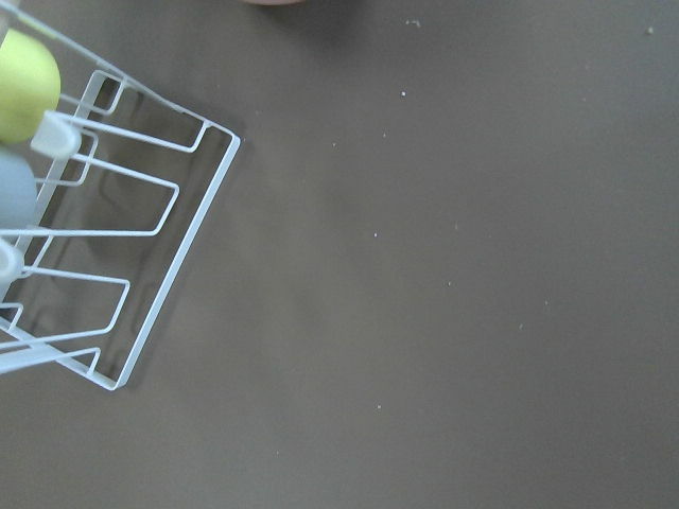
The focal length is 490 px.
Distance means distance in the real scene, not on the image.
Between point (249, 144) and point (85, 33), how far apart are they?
17.1 centimetres

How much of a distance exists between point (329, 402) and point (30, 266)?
0.270m

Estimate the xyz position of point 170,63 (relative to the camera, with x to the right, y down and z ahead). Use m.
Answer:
(-0.136, -0.156, 0.397)

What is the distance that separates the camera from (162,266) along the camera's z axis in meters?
0.395

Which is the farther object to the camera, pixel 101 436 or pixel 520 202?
pixel 101 436

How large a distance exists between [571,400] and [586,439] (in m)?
0.030

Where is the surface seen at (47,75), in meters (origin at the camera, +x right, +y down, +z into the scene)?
(-0.189, -0.117, 0.317)

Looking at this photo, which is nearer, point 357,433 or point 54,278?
point 357,433

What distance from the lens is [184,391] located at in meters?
0.393

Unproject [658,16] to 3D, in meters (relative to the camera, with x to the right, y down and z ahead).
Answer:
(0.229, -0.173, 0.352)

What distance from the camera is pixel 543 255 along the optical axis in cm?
36.0

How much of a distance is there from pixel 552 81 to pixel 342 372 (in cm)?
26.7

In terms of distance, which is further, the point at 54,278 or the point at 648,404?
the point at 54,278

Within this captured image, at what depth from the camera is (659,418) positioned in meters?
0.350

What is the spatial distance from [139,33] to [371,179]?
225 mm

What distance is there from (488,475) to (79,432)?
0.326 meters

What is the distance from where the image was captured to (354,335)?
377 millimetres

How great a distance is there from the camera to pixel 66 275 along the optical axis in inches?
14.17

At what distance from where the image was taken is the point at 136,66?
400 mm

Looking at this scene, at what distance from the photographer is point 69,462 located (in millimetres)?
404

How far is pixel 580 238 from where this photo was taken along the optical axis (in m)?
0.357
